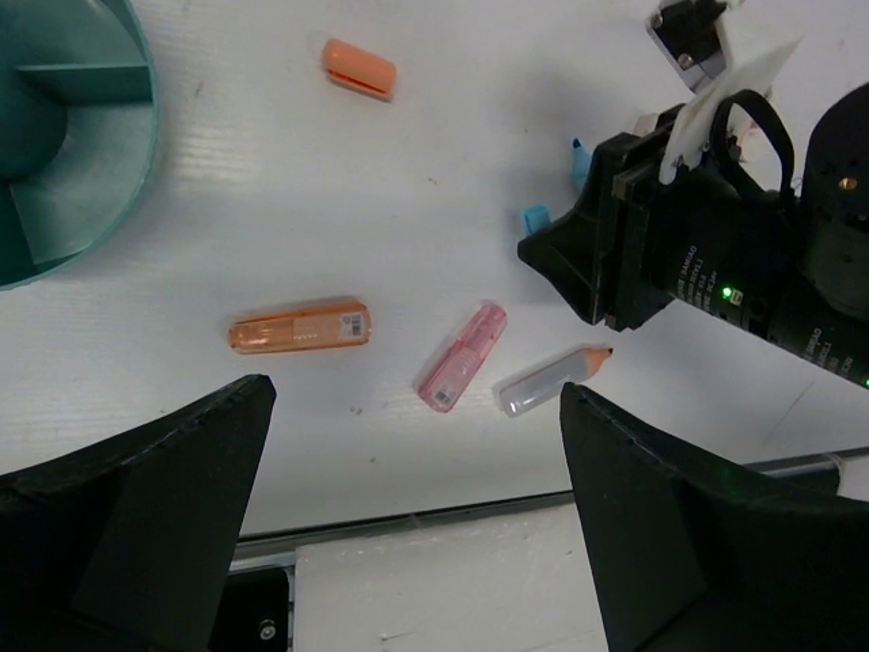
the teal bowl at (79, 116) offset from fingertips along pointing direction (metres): 0.151
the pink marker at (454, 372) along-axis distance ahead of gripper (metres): 0.132
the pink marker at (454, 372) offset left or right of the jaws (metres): right by 0.019
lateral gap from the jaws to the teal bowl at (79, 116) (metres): left by 0.161
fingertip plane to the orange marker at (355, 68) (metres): 0.218
